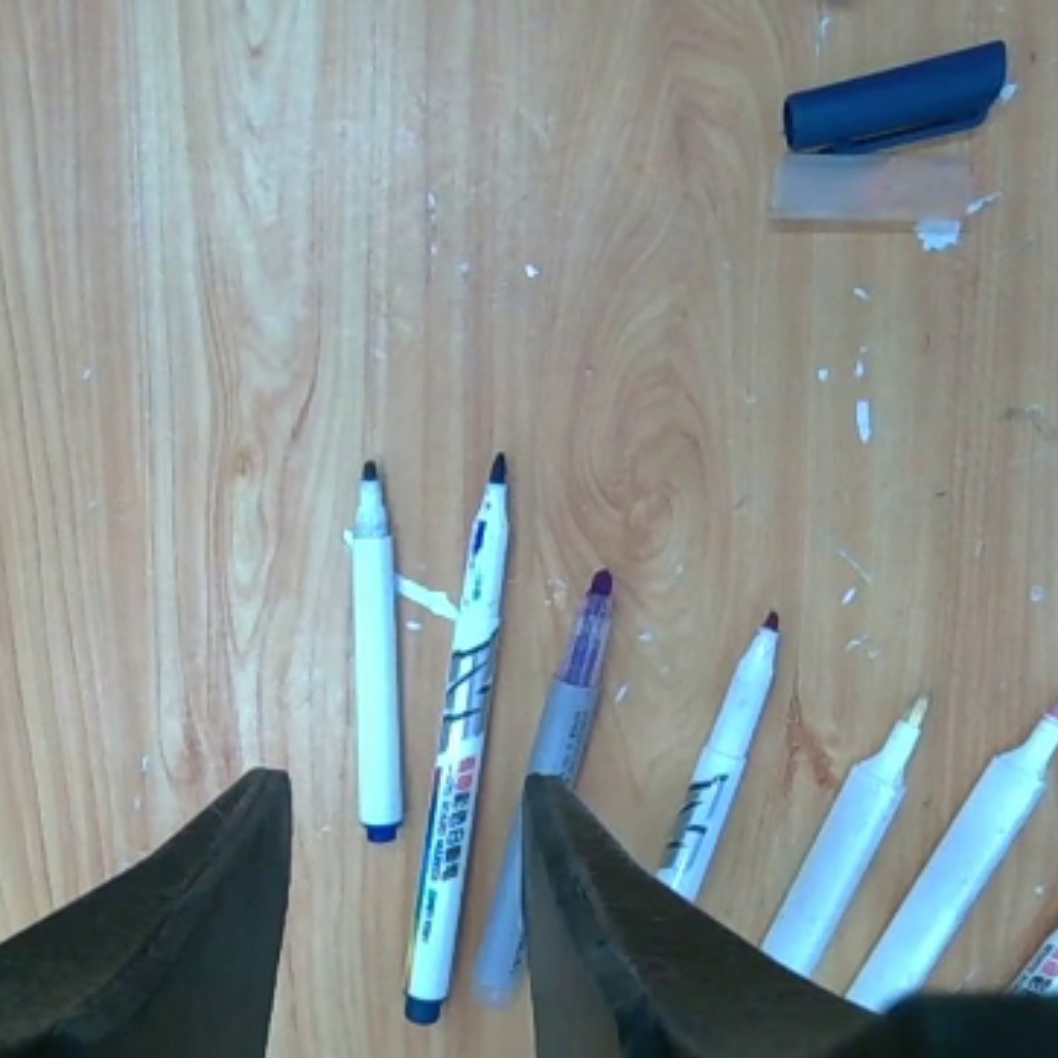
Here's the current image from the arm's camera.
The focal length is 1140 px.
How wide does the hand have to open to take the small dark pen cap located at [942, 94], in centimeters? 1.4
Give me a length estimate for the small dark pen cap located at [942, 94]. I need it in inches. 1.6
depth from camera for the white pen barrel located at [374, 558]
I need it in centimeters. 25.3
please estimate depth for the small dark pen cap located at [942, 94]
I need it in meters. 0.221
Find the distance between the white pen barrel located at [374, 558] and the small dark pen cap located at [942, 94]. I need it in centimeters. 14.8
